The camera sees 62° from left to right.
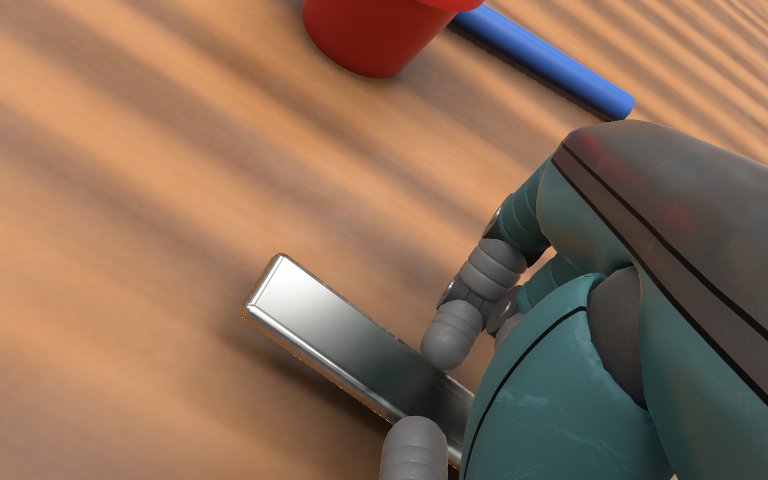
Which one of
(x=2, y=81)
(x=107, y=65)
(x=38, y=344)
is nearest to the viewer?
(x=38, y=344)

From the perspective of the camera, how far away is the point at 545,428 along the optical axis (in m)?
0.088

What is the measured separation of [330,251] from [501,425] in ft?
0.378

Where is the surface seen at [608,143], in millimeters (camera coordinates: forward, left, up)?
(114, -40, 17)

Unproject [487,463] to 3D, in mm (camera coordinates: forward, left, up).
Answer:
(96, -16, -34)

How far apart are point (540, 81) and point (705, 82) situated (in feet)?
0.611

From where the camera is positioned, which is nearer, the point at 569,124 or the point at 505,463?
the point at 505,463

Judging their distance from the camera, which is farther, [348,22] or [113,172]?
[348,22]

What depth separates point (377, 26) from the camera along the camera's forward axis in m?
0.231

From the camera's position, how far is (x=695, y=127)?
393 mm

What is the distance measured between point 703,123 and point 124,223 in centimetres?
36.3

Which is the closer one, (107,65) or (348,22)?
(107,65)

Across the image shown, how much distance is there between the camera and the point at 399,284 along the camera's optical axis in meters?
0.208

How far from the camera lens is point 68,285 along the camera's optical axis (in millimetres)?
155

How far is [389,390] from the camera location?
163 millimetres

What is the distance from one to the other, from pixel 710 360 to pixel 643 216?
30 mm

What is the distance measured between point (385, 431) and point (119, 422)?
69 mm

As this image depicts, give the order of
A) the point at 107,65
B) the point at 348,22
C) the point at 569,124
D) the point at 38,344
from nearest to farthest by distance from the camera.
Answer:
the point at 38,344 < the point at 107,65 < the point at 348,22 < the point at 569,124

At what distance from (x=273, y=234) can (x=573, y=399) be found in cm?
12.5

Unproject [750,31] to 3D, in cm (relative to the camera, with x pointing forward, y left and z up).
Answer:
(56.5, -32.4, 18.4)

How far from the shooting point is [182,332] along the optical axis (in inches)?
6.43

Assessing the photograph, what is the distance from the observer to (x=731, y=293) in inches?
2.65

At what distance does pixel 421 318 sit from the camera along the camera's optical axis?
8.06 inches
